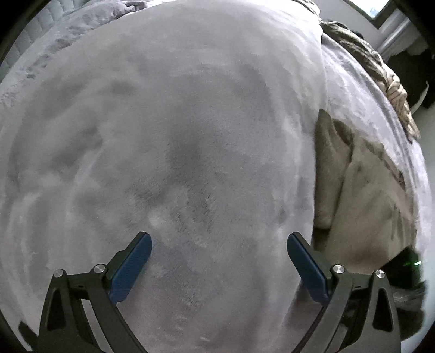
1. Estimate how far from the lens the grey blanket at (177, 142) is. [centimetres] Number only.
14
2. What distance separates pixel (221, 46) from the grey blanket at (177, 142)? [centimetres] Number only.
17
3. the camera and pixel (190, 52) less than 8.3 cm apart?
no
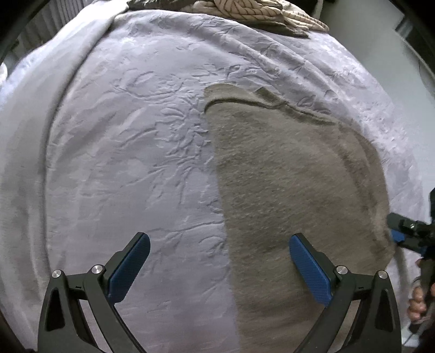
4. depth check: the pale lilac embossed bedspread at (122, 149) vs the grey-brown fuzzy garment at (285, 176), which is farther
pale lilac embossed bedspread
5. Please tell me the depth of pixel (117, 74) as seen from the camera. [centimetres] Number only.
18
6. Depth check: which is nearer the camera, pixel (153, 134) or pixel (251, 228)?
pixel (251, 228)
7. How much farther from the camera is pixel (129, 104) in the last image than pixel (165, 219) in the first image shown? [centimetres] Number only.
4
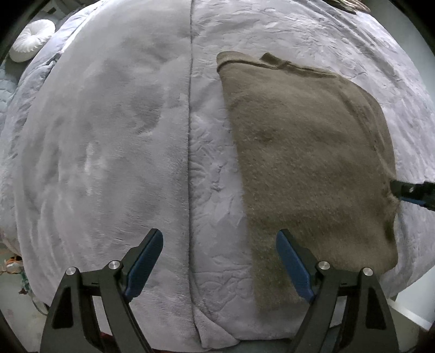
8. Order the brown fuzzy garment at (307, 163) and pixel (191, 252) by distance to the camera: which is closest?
brown fuzzy garment at (307, 163)
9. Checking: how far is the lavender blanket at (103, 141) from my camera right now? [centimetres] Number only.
18
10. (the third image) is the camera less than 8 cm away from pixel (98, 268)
no
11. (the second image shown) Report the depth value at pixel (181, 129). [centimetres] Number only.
17
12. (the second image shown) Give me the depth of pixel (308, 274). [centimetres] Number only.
8
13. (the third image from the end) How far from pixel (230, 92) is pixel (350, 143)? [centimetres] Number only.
23
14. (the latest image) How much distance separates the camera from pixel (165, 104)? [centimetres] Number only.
19
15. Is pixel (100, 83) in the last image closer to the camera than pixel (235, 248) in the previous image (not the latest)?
no
